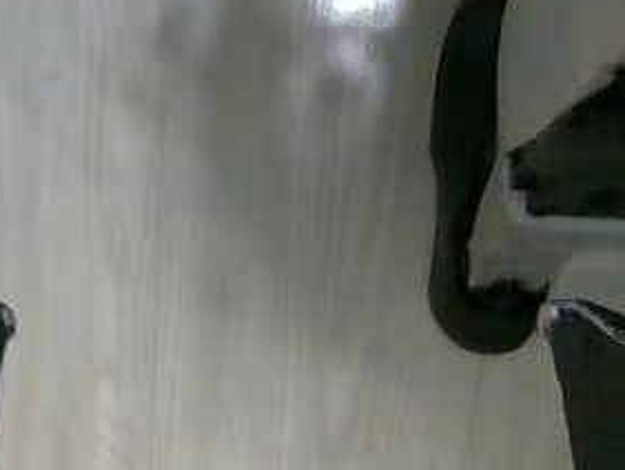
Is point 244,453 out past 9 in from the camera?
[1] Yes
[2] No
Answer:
[1] Yes
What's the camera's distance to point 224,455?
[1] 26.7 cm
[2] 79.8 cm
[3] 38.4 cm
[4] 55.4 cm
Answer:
[4] 55.4 cm
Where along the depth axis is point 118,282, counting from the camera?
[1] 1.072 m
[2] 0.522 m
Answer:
[2] 0.522 m
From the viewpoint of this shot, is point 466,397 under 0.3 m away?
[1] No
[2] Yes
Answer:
[1] No
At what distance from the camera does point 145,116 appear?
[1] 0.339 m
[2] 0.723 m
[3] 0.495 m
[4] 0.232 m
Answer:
[3] 0.495 m
